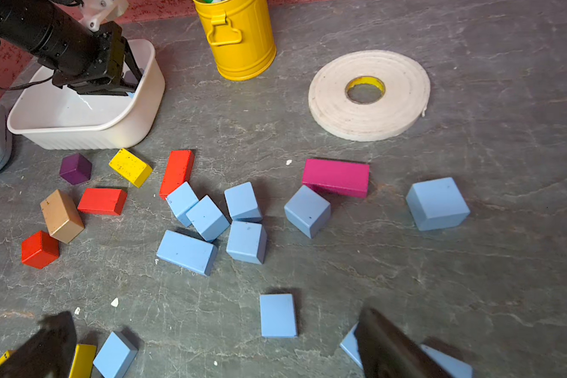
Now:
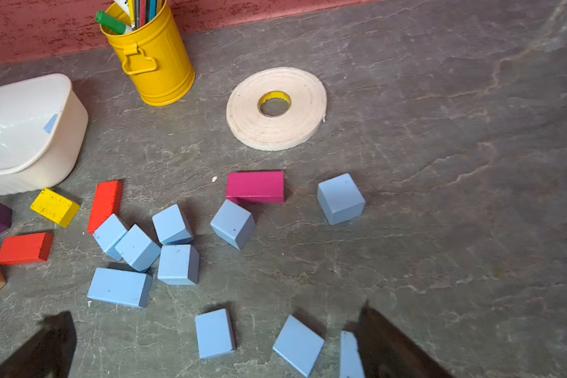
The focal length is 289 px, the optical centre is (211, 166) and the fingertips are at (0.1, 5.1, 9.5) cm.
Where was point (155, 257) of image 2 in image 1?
[223, 230]
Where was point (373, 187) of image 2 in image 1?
[478, 198]
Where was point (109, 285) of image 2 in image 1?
[177, 248]
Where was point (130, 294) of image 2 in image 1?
[197, 260]
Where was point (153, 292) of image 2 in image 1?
[218, 263]
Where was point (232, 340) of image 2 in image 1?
[296, 327]
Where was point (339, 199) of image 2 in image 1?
[437, 204]
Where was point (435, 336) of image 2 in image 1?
[540, 376]
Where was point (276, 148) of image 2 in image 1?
[362, 138]
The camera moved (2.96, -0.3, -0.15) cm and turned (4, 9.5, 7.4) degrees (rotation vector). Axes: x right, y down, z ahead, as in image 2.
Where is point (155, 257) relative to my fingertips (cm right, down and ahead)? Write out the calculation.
Match in image 1: (223, 230)
Lens distortion: small
With the camera's turn undone = (223, 230) rotated by (-4, -9.5, -7.4) degrees = (184, 253)
Disparity in x = 184 - 155 = 29 px
Pixels from centre = 184 - 211 = -27 px
Depth = (focal length * move right - pixels from centre * move ahead) / disparity = (289 * 2.96 - (-27) * (-0.15)) / 29 = (855.44 - 4.05) / 29 = 851.39 / 29 = 29.4 cm
Right of the camera: about -5.7 cm
Down from the camera: about 8.6 cm
Offset = (right, down, depth) - fingertips = (-5.7, 8.6, 29.4) - (0.1, 5.1, 9.5) = (-5.8, 3.5, 19.9) cm
Between the fingers? no
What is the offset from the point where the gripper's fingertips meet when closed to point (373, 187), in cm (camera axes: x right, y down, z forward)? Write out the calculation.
Match in image 1: (478, 198)
Lens distortion: small
With the camera's turn undone = (478, 198) rotated by (-4, -9.5, -7.4) degrees = (404, 185)
Disparity in x = 404 - 373 = 31 px
Pixels from centre = 404 - 211 = 193 px
Depth = (focal length * move right - pixels from centre * move ahead) / disparity = (289 * 2.96 - 193 * (-0.15)) / 31 = (855.44 - (-28.95)) / 31 = 884.39 / 31 = 28.5 cm
Right of the camera = (x - centre x) * depth / focal length = (373 - 211) * 28.5 / 289 = 16.0 cm
Down from the camera = (y - centre y) * depth / focal length = (187 - 166) * 28.5 / 289 = 2.1 cm
Offset = (right, down, depth) - fingertips = (16.0, 2.1, 28.5) - (0.1, 5.1, 9.5) = (15.9, -3.0, 19.0) cm
Between the fingers? no
